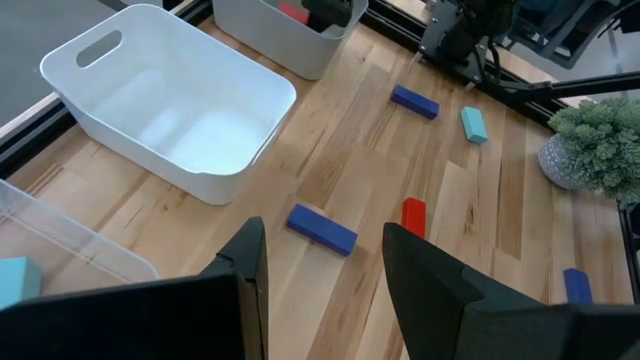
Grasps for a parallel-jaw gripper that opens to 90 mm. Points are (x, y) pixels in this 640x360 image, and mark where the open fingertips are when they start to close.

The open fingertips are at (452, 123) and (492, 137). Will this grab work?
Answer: Yes

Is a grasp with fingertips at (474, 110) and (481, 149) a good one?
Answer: Yes

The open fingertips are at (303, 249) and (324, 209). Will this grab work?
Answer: Yes

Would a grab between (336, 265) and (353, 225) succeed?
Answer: Yes

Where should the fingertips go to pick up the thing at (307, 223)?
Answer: [[311, 249], [327, 214]]

